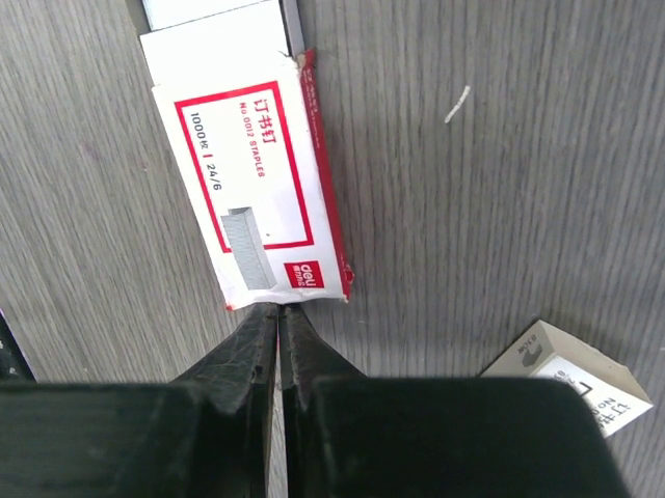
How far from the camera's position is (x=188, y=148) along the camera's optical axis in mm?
108

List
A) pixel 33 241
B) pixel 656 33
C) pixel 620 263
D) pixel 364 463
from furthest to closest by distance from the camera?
pixel 33 241, pixel 620 263, pixel 656 33, pixel 364 463

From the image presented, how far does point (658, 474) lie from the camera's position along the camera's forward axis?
164mm

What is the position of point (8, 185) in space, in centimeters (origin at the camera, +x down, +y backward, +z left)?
(-2.2, -14.2, 11.0)

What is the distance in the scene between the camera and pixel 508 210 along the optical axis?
0.410ft

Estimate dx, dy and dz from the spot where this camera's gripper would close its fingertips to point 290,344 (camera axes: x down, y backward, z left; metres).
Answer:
(0.002, 0.048, -0.009)

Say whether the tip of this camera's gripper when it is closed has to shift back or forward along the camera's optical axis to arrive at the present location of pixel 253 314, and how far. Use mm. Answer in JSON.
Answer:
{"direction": "back", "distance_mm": 25}

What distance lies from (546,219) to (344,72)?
0.215 ft

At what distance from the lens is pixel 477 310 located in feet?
0.465

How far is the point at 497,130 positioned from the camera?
0.116 m

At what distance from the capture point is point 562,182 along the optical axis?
0.120m

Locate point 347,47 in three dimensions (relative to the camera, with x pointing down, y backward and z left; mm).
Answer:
(-49, -110, -3)

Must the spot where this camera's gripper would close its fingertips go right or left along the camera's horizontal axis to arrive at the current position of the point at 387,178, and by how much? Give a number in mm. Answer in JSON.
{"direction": "right", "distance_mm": 33}

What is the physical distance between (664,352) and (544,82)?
0.291ft

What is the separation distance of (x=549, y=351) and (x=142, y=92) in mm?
134

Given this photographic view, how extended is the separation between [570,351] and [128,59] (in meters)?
0.147

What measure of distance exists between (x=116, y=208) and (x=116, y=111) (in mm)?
32

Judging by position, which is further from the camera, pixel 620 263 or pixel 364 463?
pixel 620 263

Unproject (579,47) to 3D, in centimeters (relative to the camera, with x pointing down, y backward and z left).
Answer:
(-4.5, -10.5, -5.4)

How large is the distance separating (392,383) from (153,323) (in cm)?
14.8

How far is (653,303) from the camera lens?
0.133m

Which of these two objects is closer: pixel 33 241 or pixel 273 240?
pixel 273 240

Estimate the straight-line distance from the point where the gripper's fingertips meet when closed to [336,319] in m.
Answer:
0.020

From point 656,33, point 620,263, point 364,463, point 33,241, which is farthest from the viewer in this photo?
point 33,241

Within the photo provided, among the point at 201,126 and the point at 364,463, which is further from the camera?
the point at 201,126

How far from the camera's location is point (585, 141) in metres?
0.114

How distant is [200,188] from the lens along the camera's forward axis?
0.372ft
